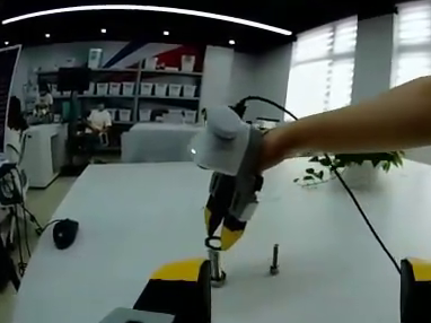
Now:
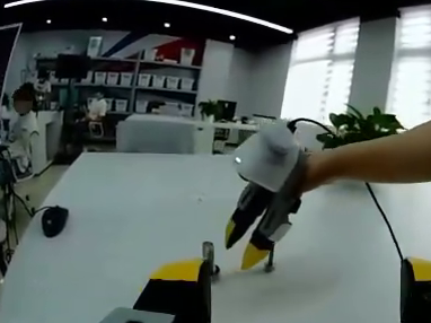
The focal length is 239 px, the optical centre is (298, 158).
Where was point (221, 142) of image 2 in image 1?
hidden
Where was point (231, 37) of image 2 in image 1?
[231, 42]
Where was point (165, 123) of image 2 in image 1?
[168, 131]
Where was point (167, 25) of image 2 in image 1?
[166, 33]
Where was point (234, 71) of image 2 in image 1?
[235, 76]
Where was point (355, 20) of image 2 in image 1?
[353, 19]
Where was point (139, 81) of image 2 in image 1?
[141, 90]
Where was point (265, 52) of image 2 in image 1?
[266, 55]
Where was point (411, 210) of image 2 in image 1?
[414, 207]
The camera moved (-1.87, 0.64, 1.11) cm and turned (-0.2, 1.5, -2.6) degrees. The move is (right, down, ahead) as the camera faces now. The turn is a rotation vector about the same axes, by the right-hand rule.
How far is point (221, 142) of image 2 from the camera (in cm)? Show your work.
In image 1: hidden, so can't triangulate
Depth by eye ≈ 363.8 cm
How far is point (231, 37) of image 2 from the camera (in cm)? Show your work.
In image 1: (231, 42)
Lens distortion: too large to triangulate
Depth by eye ≈ 504.6 cm
